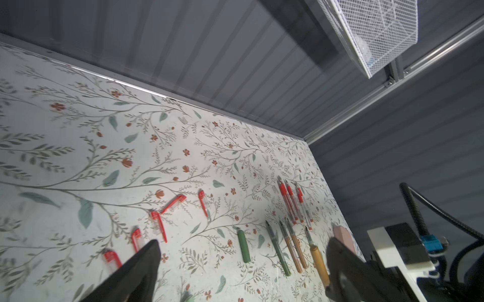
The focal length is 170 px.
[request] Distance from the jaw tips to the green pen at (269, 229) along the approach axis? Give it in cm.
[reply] 23.5 cm
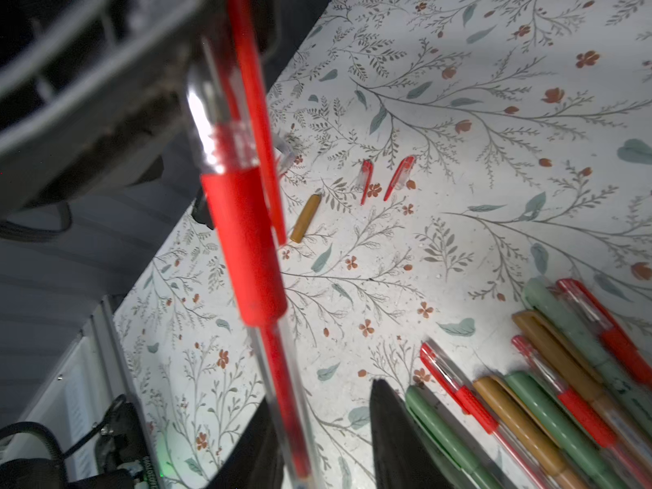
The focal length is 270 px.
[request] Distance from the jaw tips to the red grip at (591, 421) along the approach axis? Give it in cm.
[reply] 3.7 cm
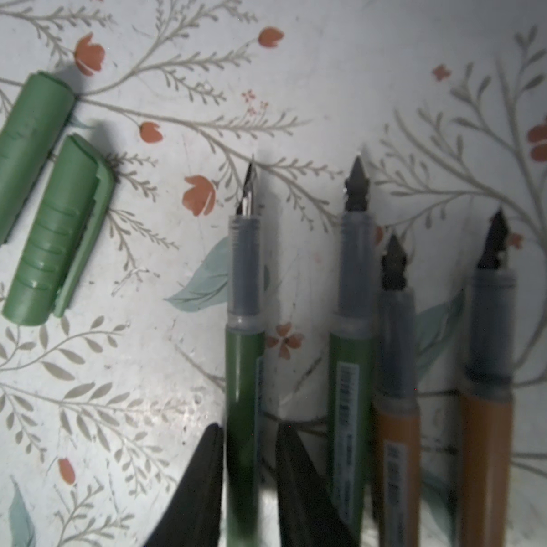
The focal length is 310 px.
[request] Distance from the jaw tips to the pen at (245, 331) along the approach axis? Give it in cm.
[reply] 0.7 cm
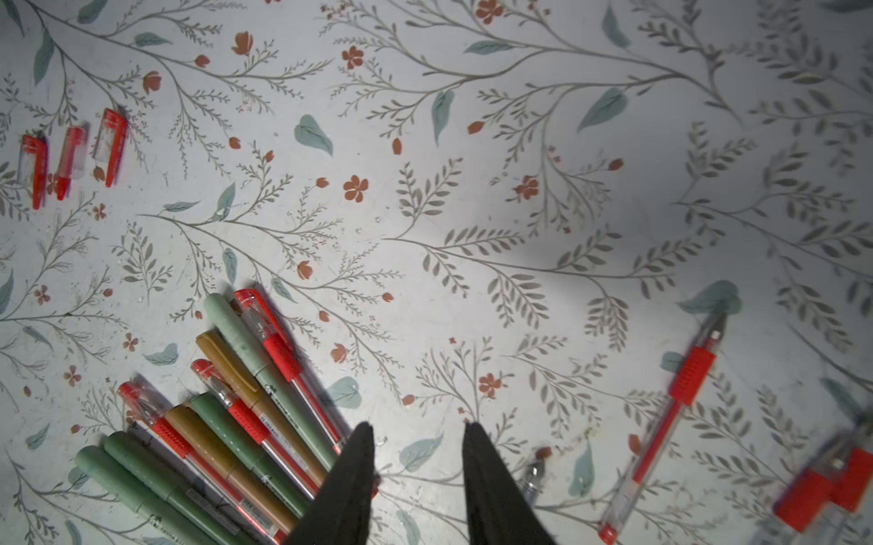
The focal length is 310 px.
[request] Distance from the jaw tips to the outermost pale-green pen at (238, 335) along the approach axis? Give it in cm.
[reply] 9.4 cm
